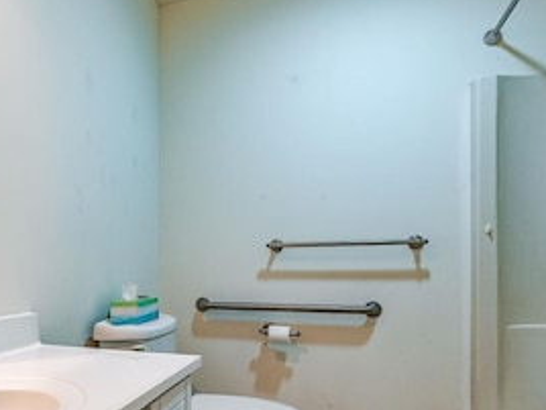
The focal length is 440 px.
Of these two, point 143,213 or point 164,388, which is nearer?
point 164,388

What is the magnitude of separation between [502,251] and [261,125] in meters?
1.13

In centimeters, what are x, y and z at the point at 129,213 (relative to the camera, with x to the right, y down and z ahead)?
(-65, 4, 185)

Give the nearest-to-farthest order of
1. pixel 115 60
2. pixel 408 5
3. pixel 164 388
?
pixel 164 388, pixel 115 60, pixel 408 5

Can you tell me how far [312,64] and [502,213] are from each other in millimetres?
1006

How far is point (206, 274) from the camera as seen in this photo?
2.11 metres

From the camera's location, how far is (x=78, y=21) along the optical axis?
1566mm

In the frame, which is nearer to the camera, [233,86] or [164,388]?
[164,388]

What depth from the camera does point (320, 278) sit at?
2057 mm

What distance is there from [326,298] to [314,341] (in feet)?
0.66

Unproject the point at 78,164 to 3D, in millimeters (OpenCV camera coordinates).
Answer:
(-703, -140, 1480)

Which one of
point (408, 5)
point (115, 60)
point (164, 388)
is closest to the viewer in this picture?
point (164, 388)

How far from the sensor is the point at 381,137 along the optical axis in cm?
212

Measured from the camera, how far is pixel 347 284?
2.04 m

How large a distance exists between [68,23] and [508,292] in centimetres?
195

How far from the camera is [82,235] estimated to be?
4.81 ft

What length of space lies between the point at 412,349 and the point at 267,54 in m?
1.48

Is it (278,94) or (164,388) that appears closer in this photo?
(164,388)

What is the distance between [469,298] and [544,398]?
447 mm

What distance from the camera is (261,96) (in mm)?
2216

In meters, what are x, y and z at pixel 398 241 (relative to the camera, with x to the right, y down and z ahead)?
(0.48, 0.18, 2.01)

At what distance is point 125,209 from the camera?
1.82 meters

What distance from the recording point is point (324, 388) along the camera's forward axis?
6.44ft
